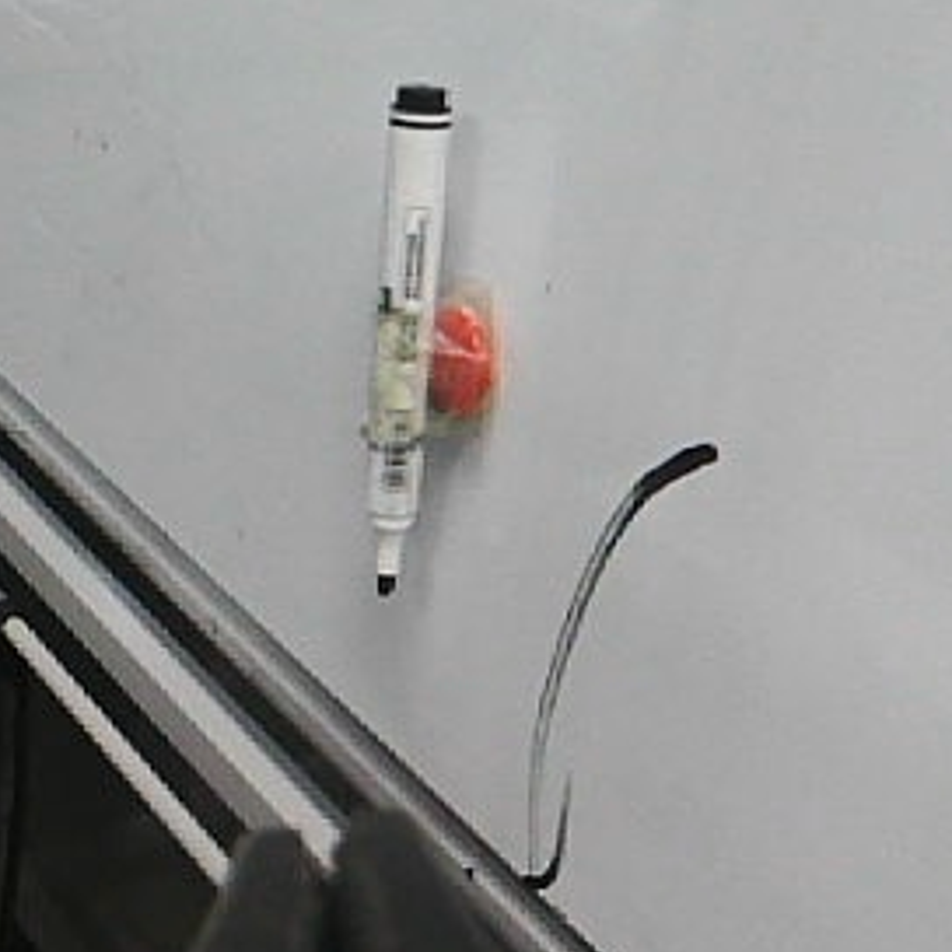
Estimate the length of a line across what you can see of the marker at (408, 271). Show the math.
Physical span: about 13.3 cm
Edges: (384, 593), (423, 84)
Apparent span = sqrt((423 - 384)^2 + (593 - 84)^2) = 510 px
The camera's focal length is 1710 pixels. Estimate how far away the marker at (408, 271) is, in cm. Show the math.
Depth = focal length * physical span / apparent span = 1710 * 13.3 / 510 = 44.6 cm
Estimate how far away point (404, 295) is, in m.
0.434
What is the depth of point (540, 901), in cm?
46.7
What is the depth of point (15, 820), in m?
0.782
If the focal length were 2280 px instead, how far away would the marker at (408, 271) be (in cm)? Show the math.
Depth = focal length * physical span / apparent span = 2280 * 13.3 / 510 = 59.5 cm
